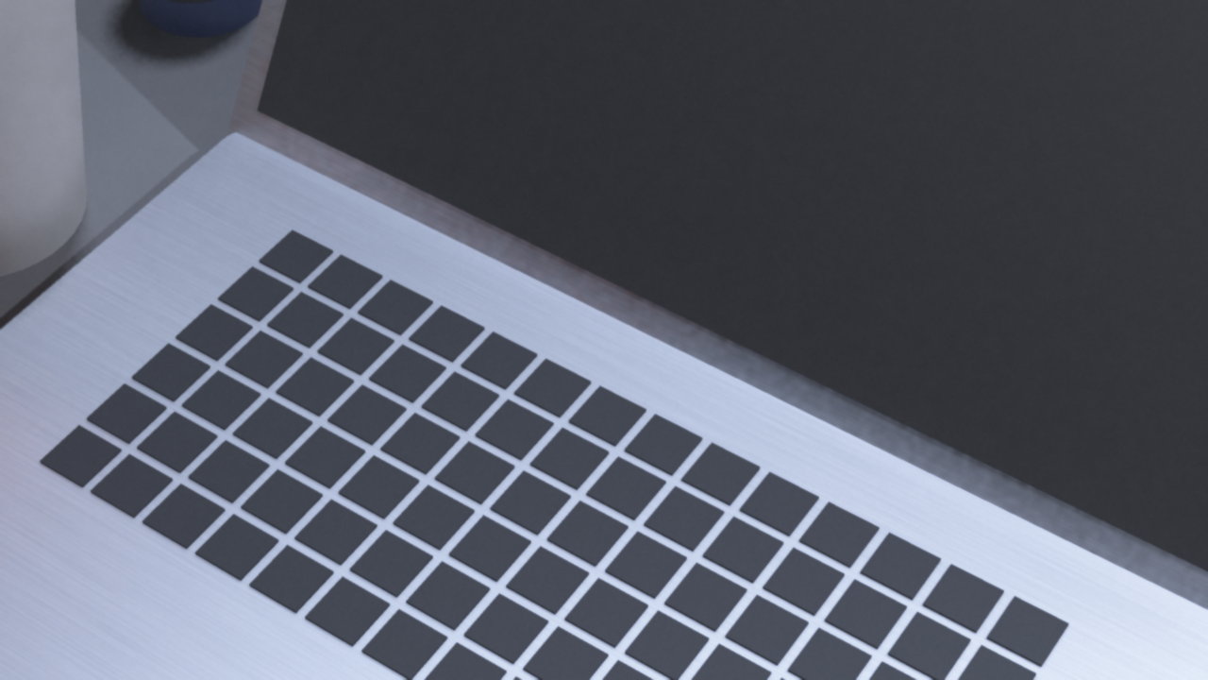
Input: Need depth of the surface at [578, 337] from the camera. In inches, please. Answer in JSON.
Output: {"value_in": 26.1}
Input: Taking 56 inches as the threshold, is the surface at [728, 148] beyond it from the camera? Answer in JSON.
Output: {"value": false}
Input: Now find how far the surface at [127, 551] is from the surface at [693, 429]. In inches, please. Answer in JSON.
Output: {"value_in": 6.3}
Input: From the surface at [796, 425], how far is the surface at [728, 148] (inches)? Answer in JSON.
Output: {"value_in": 3.2}
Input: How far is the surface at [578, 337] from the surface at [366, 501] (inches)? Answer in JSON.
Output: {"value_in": 3.3}
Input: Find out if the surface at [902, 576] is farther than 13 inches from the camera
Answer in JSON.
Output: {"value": true}
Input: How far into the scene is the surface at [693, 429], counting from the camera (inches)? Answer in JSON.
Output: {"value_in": 25.2}
